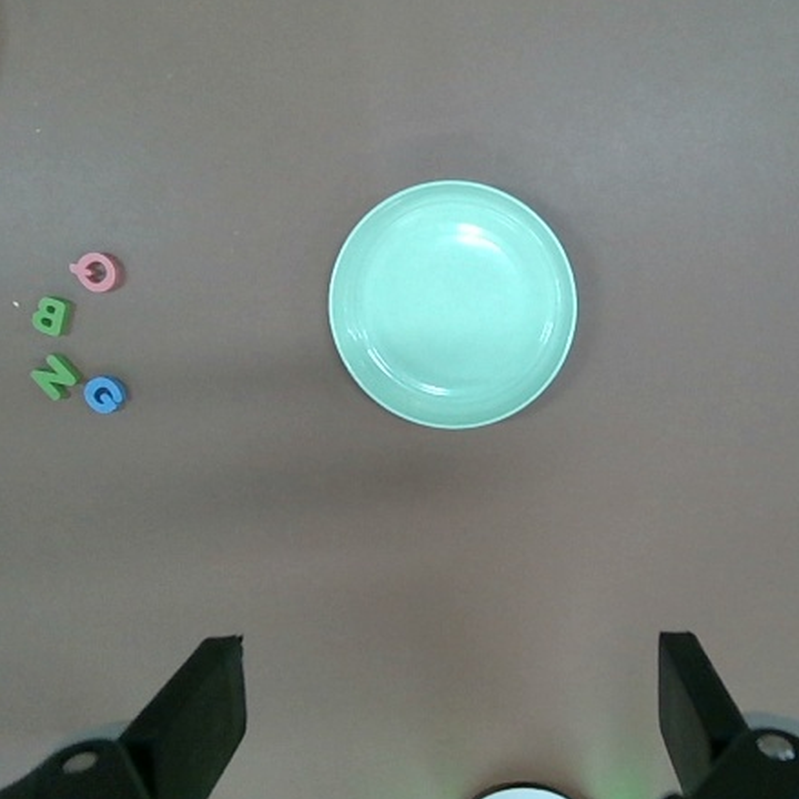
### Compute the distance from the fingertips to the green plate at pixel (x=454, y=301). Measure in cm.
44.2 cm.

